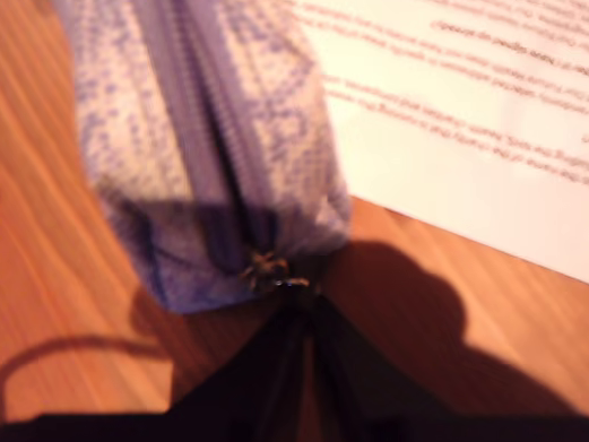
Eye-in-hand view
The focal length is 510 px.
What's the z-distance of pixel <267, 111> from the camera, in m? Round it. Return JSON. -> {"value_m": 0.09}
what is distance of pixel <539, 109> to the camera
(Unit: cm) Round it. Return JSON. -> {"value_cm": 15}
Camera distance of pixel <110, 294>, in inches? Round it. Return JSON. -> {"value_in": 6}
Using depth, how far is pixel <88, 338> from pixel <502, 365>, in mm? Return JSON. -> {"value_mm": 116}
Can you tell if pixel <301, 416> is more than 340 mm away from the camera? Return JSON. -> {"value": false}
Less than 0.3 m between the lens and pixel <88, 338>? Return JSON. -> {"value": true}
